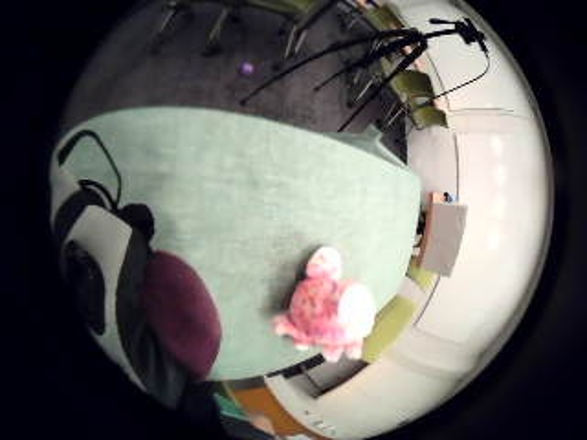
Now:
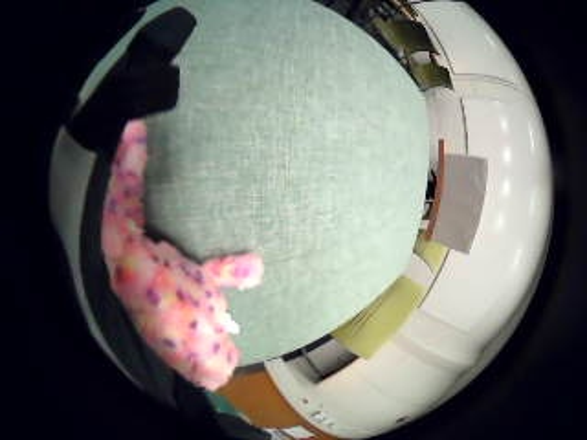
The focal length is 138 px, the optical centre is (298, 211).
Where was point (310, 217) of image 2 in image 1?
[364, 276]
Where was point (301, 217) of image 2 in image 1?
[362, 276]
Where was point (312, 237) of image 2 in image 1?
[363, 281]
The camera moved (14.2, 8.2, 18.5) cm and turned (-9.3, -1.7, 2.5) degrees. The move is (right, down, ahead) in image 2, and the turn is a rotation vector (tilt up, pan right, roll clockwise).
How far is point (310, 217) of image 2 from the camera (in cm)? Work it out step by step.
In image 1: (364, 276)
Lens distortion: too large to triangulate
Depth: about 8.2 cm
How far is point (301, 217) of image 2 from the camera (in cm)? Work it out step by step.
In image 1: (362, 276)
Lens distortion: too large to triangulate
Depth: about 7.9 cm
